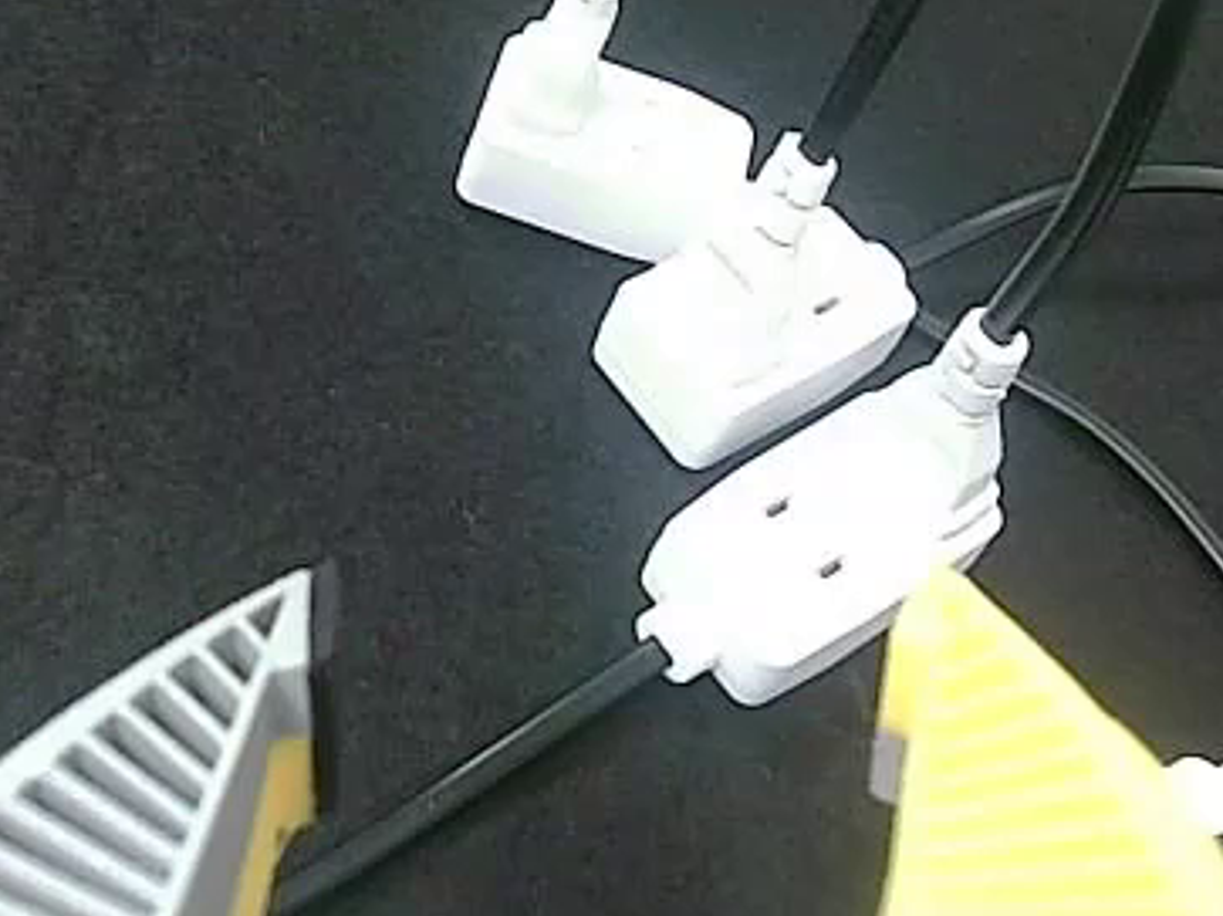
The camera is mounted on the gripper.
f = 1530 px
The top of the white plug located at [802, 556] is 4.9 centimeters above the floor.
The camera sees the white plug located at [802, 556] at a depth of 22.2 centimeters.
